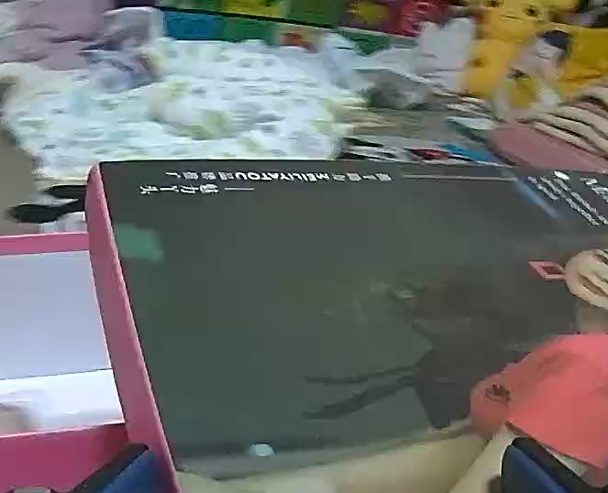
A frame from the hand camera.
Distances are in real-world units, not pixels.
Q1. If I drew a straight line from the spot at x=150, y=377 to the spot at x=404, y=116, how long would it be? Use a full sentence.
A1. A straight line from the spot at x=150, y=377 to the spot at x=404, y=116 would be 149.1 centimeters long.

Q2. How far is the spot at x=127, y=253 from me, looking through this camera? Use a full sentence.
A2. The camera's distance to the spot at x=127, y=253 comes out to 19.3 centimeters.

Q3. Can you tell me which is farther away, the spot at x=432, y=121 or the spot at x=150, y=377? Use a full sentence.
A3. Between the spot at x=432, y=121 and the spot at x=150, y=377, the one lying at greater depth is the spot at x=432, y=121.

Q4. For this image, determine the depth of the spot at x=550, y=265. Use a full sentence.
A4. Relative to the camera, the spot at x=550, y=265 sits at a depth of 22.8 centimeters.

